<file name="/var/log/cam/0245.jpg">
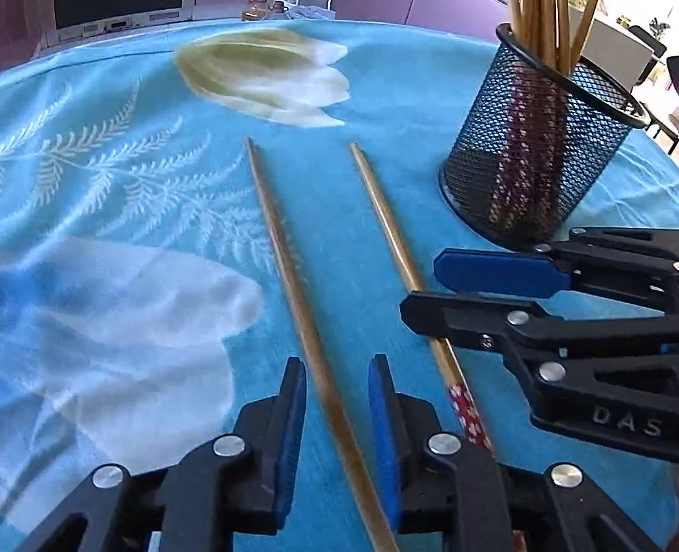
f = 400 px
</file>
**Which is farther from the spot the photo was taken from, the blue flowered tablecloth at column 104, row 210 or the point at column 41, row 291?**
The blue flowered tablecloth at column 104, row 210.

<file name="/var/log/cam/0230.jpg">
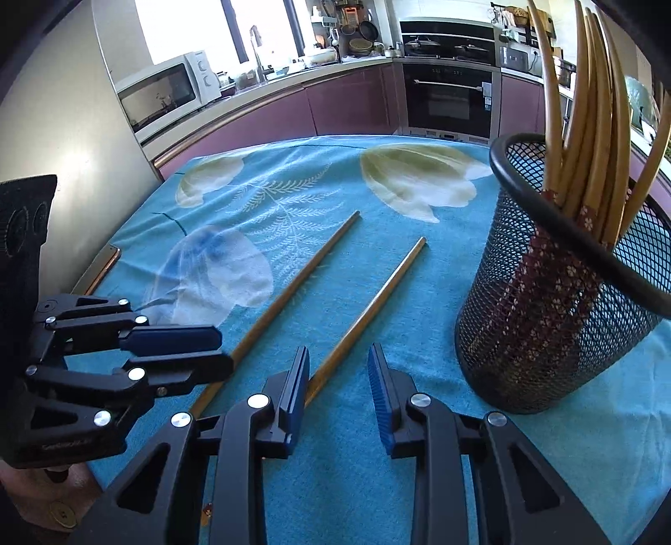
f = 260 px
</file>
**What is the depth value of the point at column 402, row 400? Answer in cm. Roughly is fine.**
8 cm.

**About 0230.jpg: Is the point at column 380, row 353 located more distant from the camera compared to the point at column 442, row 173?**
No.

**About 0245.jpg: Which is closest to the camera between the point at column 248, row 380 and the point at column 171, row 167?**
The point at column 248, row 380.

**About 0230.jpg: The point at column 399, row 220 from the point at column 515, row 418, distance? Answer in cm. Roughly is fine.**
16 cm.

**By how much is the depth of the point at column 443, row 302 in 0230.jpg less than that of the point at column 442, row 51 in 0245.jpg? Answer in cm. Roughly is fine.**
19 cm.

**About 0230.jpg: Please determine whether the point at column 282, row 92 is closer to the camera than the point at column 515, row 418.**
No.

